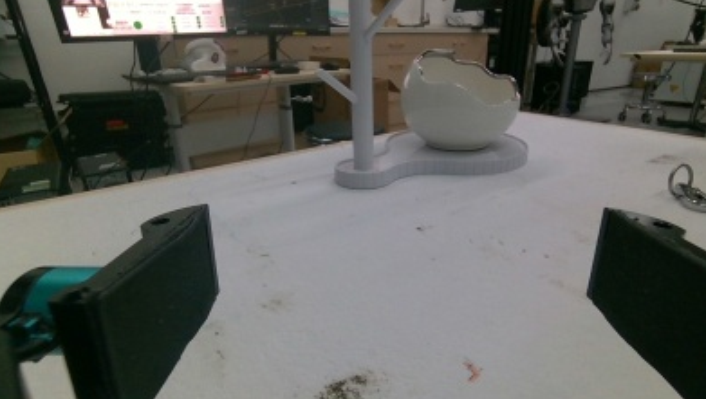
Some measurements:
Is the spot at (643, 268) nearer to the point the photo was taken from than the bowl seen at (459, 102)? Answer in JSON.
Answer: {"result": true}
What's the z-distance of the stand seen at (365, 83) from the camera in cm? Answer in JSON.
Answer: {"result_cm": 36.2}
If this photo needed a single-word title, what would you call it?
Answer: Workshop
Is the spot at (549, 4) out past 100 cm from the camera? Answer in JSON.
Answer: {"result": true}
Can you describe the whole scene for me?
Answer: Two dark gripper fingers reach in over a white tabletop marked with a few smudges. Toward the back of the table is a grey stand with a post and short branches, holding a glossy white vessel with a wavy rim. Behind it is a cluttered room with screens, desks, drawers and assorted equipment.
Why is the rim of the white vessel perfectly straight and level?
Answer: It isn't; the rim is wavy.
